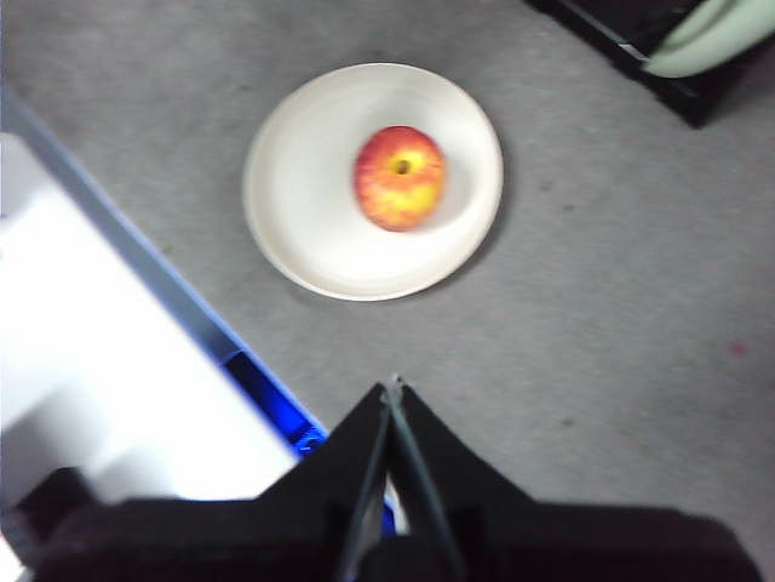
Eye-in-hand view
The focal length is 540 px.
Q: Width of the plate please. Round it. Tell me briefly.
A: Probably around 8 inches.
